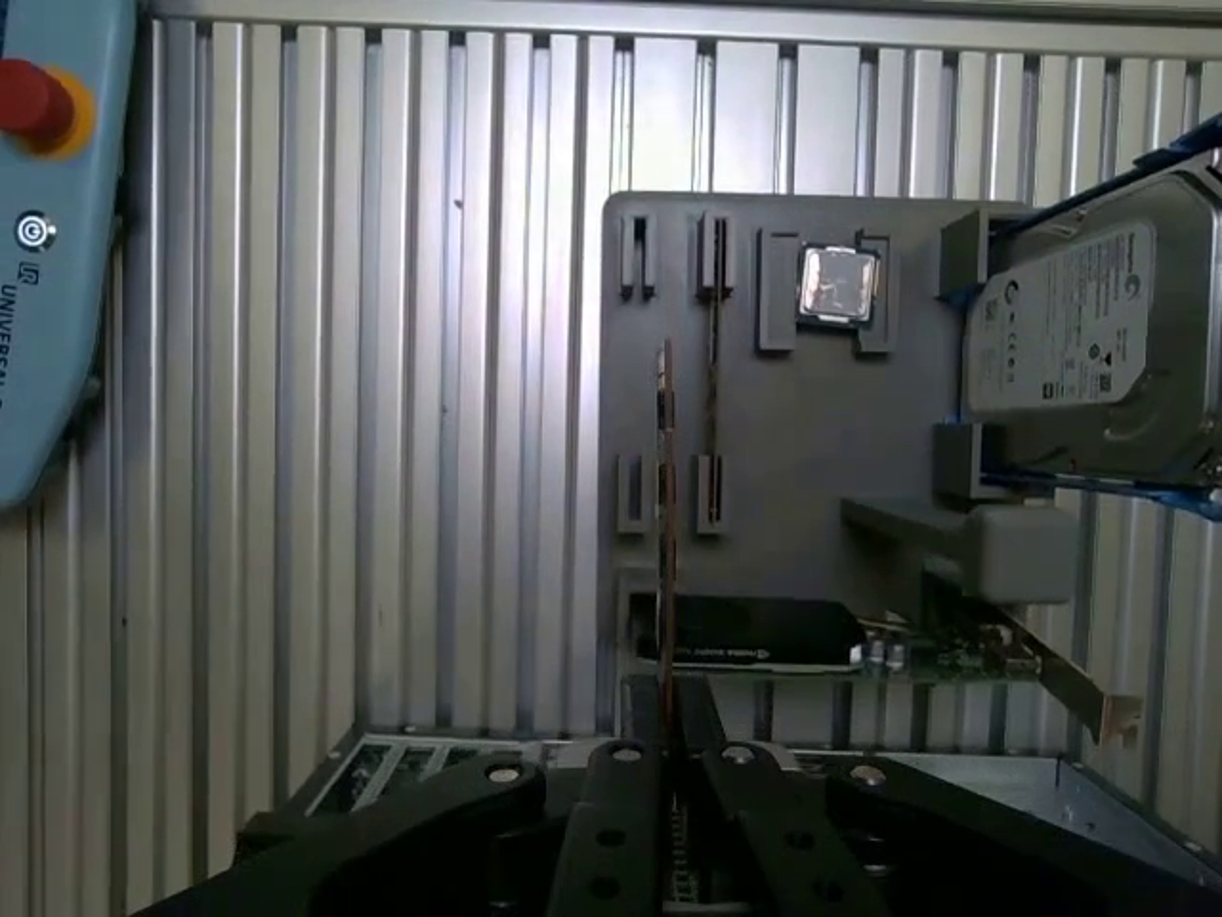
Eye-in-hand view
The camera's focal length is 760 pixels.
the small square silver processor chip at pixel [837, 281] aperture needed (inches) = 1.4
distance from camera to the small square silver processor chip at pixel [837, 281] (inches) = 13.5
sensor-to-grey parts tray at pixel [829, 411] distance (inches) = 14.1
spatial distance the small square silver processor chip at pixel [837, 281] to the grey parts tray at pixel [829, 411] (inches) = 2.4
